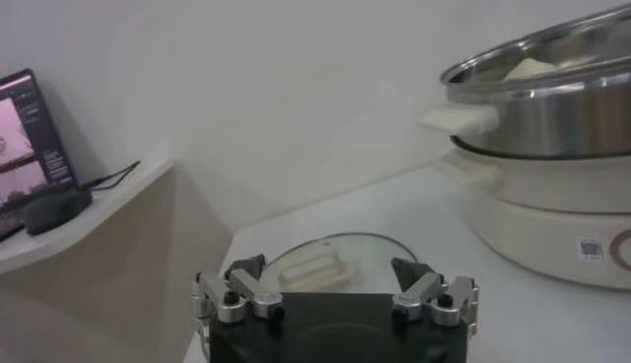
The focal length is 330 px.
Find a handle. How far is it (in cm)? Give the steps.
Position in the image: (456, 118)
Edge pixels: (421, 119), (498, 119)
Apparent size = 498 - 421 = 77 px
Actual size ≈ 7.9 cm
Depth = focal length · actual size / apparent size = 330 · 7.9 / 77 = 33.9 cm
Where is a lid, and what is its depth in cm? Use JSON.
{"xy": [338, 263], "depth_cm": 42.6}
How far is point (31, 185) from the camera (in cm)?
63.3
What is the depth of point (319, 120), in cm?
67.4
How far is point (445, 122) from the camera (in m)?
0.316
